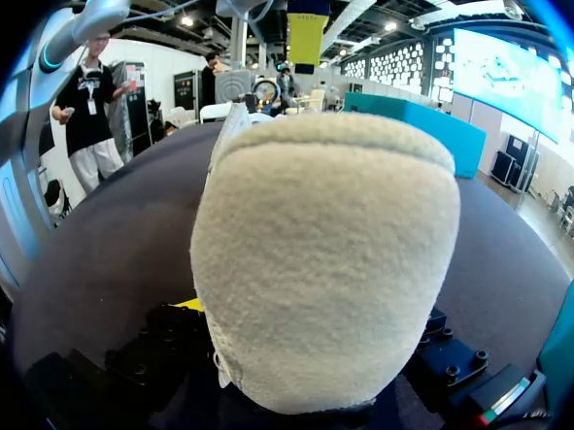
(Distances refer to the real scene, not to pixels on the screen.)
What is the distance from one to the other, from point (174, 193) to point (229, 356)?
0.264 metres

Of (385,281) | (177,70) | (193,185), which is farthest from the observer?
(177,70)

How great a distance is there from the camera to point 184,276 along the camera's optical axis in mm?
147

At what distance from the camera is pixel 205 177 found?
306mm

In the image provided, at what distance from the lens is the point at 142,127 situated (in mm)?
2222

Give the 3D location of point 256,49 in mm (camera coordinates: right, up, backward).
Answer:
(-952, 4868, -4491)

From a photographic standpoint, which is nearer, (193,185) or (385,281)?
(385,281)

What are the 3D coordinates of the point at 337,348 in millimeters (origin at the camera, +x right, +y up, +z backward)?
(13, -35, -44)

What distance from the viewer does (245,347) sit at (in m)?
0.050

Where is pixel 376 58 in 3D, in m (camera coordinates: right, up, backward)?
(2.769, 5.078, -4.678)

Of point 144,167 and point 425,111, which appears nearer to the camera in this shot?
point 425,111

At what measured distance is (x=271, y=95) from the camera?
2.812 meters

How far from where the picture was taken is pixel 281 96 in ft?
9.556

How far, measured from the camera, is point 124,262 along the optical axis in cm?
15.2

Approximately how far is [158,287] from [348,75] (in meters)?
6.909

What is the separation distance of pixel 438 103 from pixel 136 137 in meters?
7.205

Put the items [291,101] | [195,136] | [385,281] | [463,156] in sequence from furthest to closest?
[291,101]
[195,136]
[463,156]
[385,281]

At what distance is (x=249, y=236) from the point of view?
0.147 feet

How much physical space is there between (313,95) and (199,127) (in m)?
2.431

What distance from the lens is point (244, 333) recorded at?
0.162 feet

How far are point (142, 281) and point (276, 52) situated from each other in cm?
664.5

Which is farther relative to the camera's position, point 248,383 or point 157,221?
point 157,221

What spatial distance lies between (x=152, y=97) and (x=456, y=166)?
4587 mm
